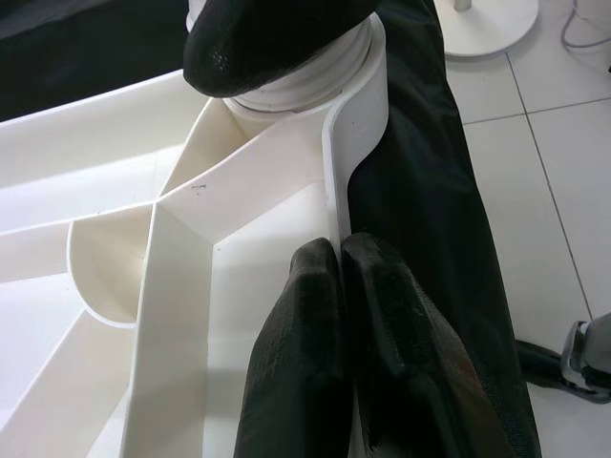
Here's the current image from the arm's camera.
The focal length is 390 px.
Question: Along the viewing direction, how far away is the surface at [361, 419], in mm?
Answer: 70

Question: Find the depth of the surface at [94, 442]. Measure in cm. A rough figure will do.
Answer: 12

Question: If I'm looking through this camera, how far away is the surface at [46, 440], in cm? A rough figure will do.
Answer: 12

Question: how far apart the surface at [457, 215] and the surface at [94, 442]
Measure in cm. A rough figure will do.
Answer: 14

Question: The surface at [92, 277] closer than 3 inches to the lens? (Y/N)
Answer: N

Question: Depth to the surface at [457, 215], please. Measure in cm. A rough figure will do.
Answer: 12

